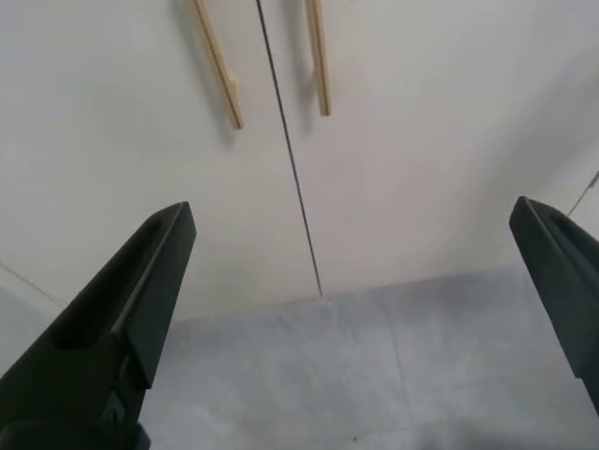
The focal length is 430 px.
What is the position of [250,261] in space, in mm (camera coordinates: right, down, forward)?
(-71, 53, 617)

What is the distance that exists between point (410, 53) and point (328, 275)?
15.80 inches

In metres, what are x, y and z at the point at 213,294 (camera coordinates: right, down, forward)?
(-0.139, 0.112, 0.693)

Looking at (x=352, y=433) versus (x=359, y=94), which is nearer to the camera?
(x=359, y=94)

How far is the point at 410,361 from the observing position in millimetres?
786

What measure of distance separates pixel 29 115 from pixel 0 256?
0.26 metres

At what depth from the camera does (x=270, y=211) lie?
52.1 centimetres

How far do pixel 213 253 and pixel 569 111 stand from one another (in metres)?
0.46

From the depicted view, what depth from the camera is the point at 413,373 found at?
774 millimetres

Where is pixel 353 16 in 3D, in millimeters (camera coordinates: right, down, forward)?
(41, -158, 324)

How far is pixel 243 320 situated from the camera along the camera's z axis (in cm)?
87.8

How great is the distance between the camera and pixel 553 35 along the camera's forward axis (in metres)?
0.35

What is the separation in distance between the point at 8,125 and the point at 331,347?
2.072 feet

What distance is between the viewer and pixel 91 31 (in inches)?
12.49

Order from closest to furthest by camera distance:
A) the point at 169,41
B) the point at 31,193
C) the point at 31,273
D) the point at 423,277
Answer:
the point at 169,41, the point at 31,193, the point at 31,273, the point at 423,277

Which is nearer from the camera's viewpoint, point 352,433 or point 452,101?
point 452,101

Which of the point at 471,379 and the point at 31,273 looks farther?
the point at 471,379

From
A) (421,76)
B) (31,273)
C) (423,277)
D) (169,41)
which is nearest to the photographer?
(169,41)

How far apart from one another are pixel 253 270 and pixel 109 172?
26.5 cm

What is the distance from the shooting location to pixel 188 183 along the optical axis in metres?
0.47

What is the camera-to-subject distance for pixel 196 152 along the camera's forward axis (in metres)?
0.43

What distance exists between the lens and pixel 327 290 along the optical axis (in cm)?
72.6

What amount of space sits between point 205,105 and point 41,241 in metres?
0.30
